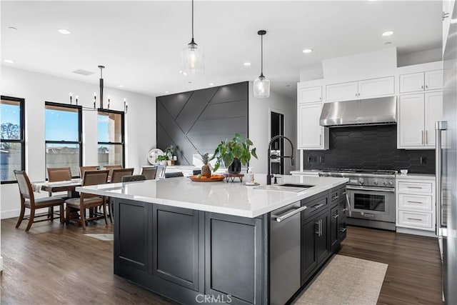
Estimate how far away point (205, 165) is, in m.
3.260
